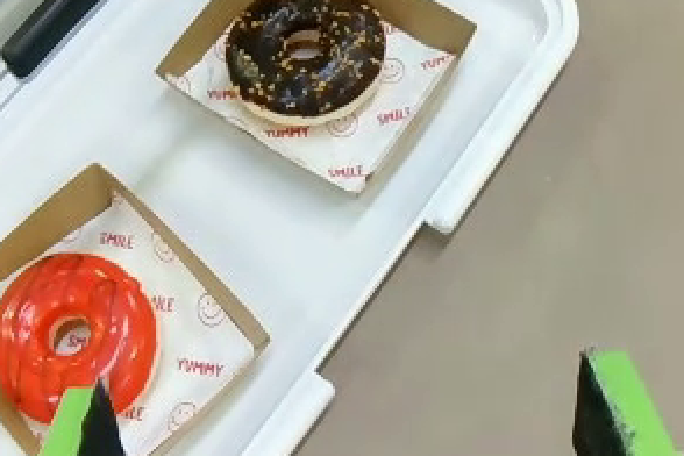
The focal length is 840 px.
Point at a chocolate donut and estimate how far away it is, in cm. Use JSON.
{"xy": [305, 50], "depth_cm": 48.5}
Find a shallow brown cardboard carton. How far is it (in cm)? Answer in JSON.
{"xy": [87, 194], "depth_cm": 45.5}
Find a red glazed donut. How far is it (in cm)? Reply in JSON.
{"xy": [61, 291], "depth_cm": 42.0}
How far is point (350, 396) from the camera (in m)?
0.42
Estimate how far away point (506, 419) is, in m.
0.41
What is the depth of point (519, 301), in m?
0.44
